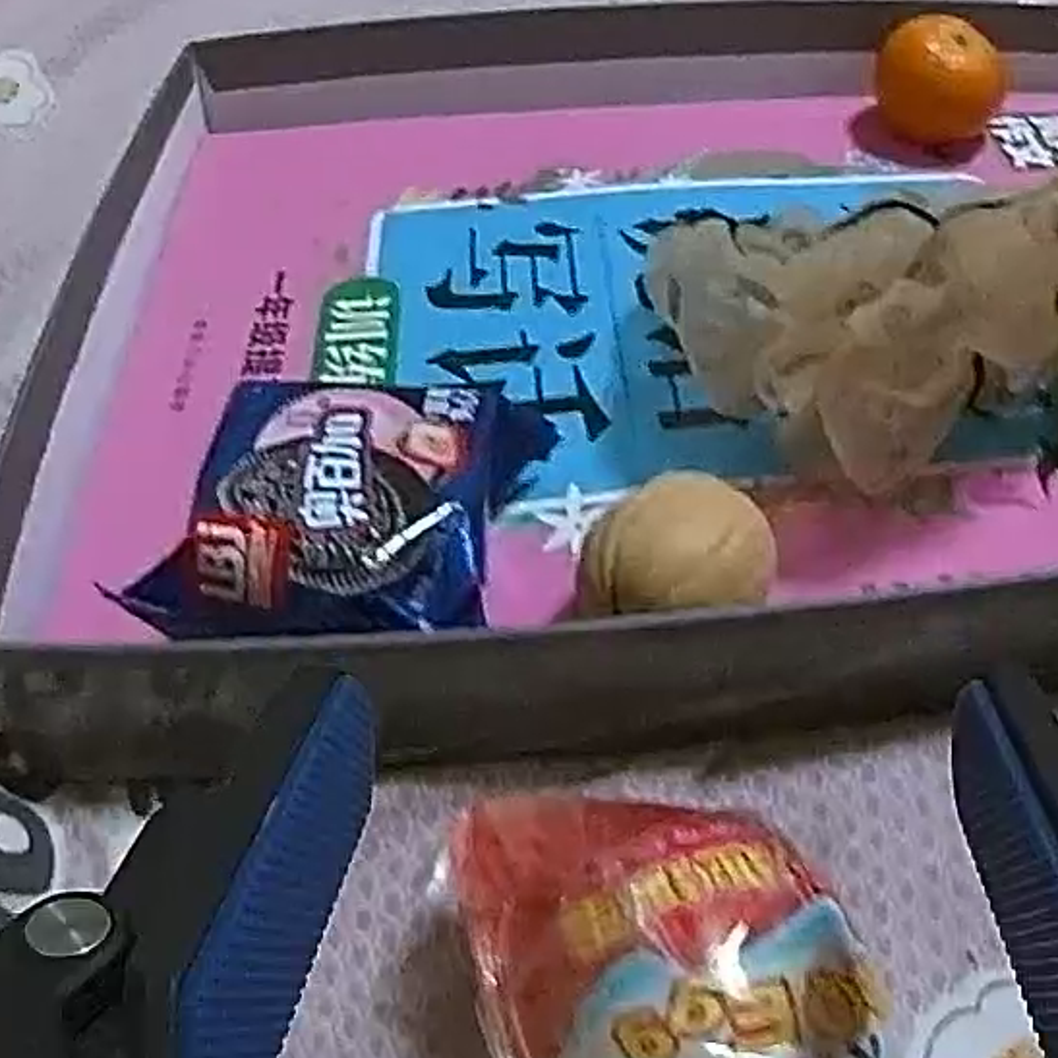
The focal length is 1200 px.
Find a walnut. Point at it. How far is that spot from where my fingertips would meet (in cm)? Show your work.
Where the fingertips would meet: pixel (671, 689), depth ≈ 13.1 cm
Walnut: pixel (679, 544), depth ≈ 18.7 cm
Ahead = object depth - fingertip depth = 18.7 - 13.1 = 5.6 cm
Right of the fingertips ≈ 0.1 cm
Down from the fingertips ≈ -0.9 cm
Total distance = √(ahead² + right² + down²) = √(5.6² + 0.1² + (-0.9)²) = 5.7 cm
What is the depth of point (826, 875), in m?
0.178
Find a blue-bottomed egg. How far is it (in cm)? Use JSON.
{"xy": [685, 1028], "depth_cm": 12.3}
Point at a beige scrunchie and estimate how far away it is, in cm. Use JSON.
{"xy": [898, 293], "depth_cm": 21.1}
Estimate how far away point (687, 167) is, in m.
0.328
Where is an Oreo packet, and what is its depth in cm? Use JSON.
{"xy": [327, 515], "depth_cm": 18.9}
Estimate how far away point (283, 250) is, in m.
0.299
